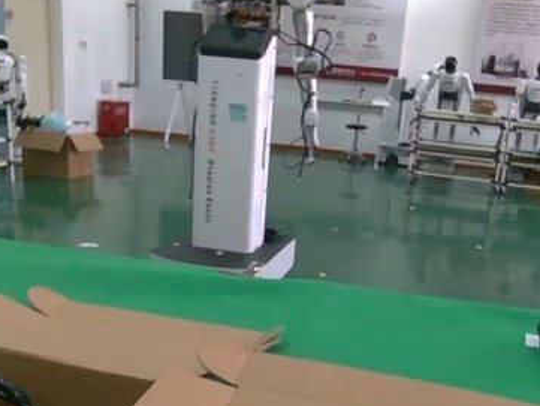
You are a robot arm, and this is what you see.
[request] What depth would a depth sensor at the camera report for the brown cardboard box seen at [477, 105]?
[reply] 633.7 cm
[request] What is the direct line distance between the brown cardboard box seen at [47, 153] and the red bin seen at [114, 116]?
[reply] 208.0 cm
